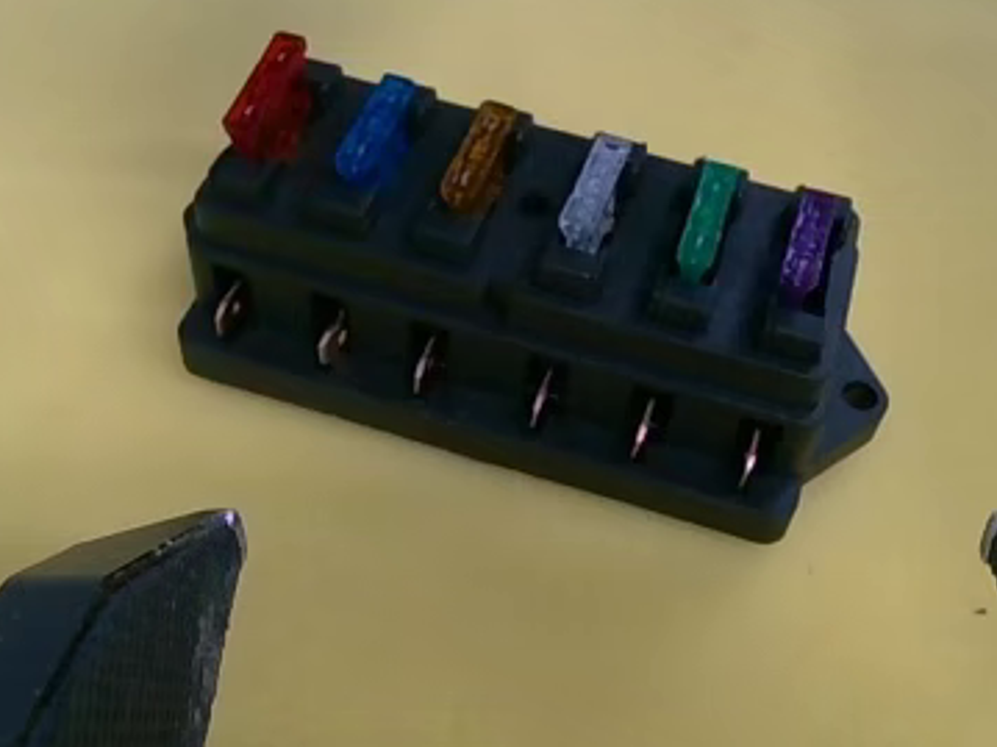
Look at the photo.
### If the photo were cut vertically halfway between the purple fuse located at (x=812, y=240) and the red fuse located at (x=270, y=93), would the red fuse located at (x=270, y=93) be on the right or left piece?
Left

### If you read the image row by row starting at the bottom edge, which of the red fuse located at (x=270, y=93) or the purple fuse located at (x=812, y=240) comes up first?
The purple fuse

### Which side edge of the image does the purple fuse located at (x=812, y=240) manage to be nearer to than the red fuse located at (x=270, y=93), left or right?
Right

